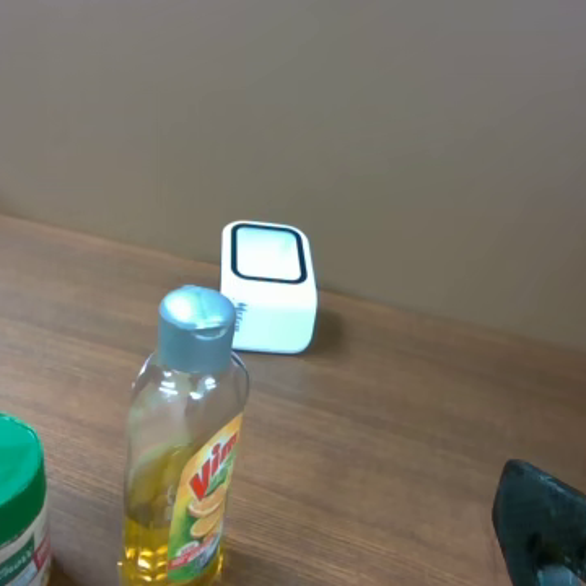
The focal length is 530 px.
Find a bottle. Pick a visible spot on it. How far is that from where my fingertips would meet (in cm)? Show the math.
Where the fingertips would meet: at (239, 485), depth ≈ 9.5 cm
Bottle: at (192, 380), depth ≈ 21.0 cm
Ahead = object depth - fingertip depth = 21.0 - 9.5 = 11.5 cm
Right of the fingertips ≈ -1.9 cm
Down from the fingertips ≈ 0.0 cm
Distance = √(ahead² + right² + down²) = √(11.5² + (-1.9)² + 0.0²) = 11.7 cm
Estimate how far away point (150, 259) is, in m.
0.655
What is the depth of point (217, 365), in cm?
21.0
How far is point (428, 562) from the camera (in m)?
0.307
